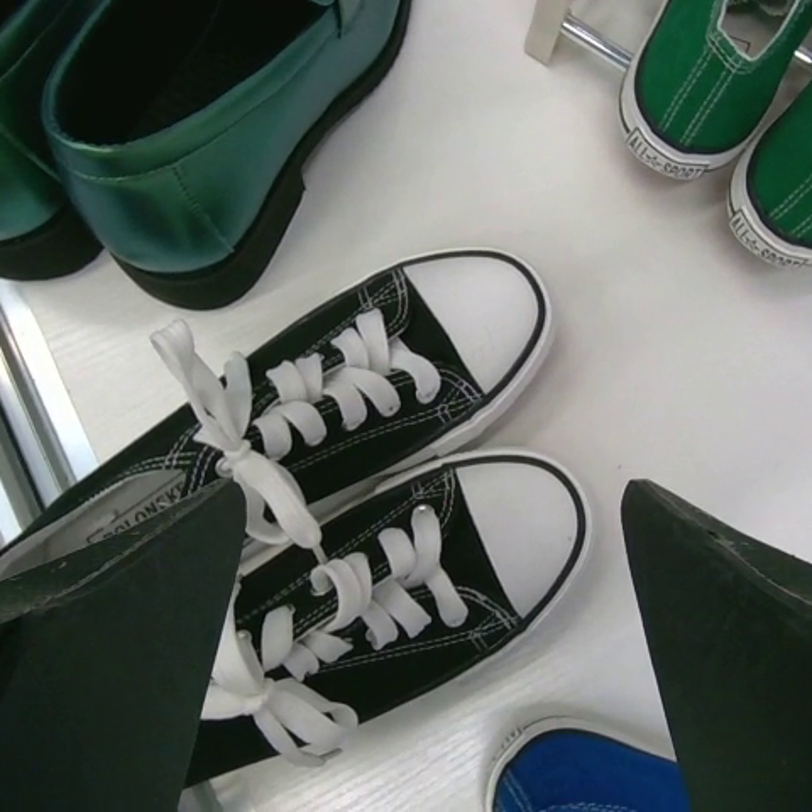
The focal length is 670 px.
If one person said the glossy dark green loafer at (186,126) is left of the black sneaker at (460,550) and another said the black sneaker at (460,550) is left of the glossy dark green loafer at (186,126), which claim would be right, the second claim or the first claim?
A. the first claim B. the second claim
Answer:
A
If the black sneaker at (460,550) and the glossy dark green loafer at (186,126) swapped places, which one would move leftward in the picture, the black sneaker at (460,550) or the glossy dark green loafer at (186,126)?
A. the glossy dark green loafer B. the black sneaker
Answer:
B
Which sideways direction, right or left, would bring the gripper nearer to the blue sneaker at (559,765) as the camera sees it?
A. right B. left
Answer:
A
